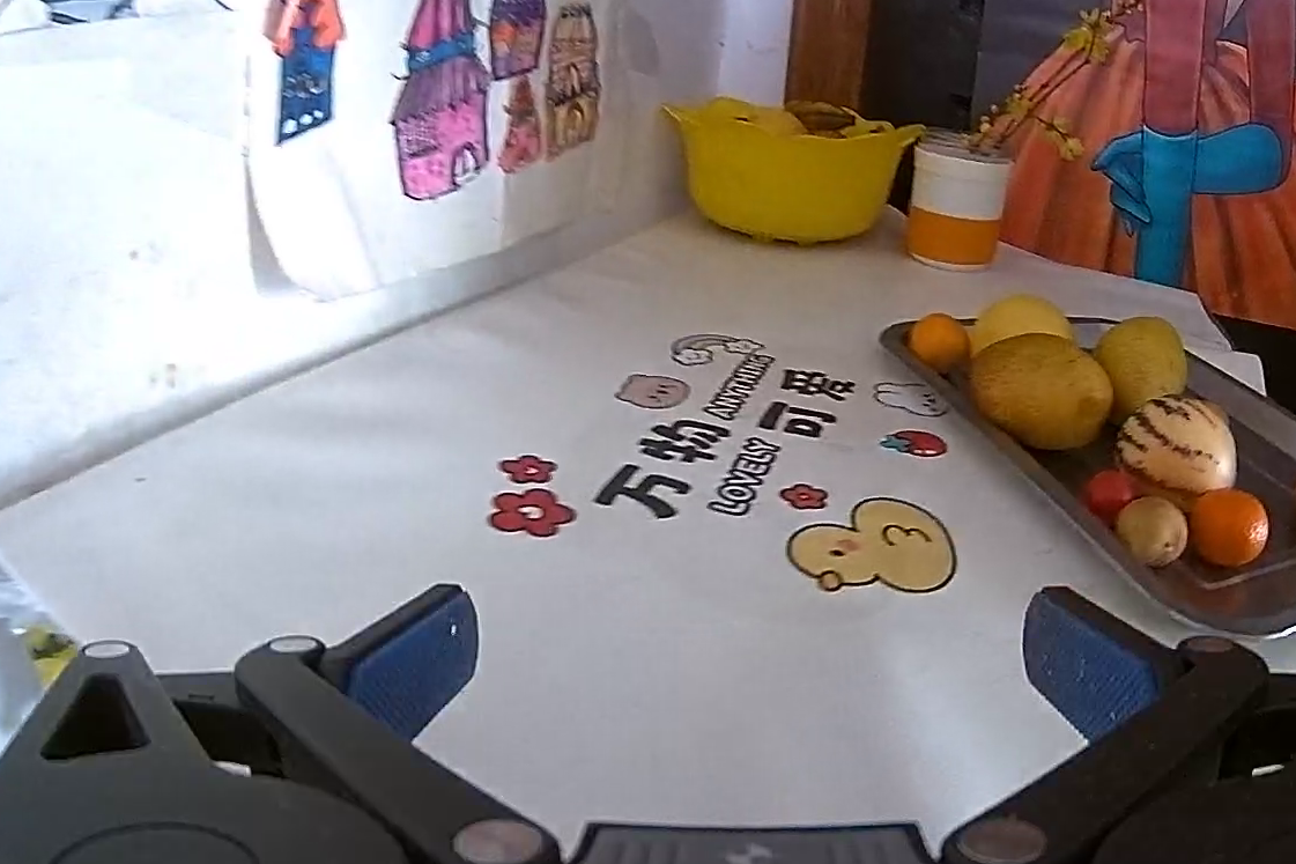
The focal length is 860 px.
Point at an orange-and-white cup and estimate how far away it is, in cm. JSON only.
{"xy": [958, 191], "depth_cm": 65.2}
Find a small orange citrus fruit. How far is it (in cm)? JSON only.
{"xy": [1228, 525], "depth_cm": 29.5}
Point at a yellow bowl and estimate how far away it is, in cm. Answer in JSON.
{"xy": [772, 181], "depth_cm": 64.5}
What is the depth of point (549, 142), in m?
0.513
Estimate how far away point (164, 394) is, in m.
0.281
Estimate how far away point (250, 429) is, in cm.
28.8
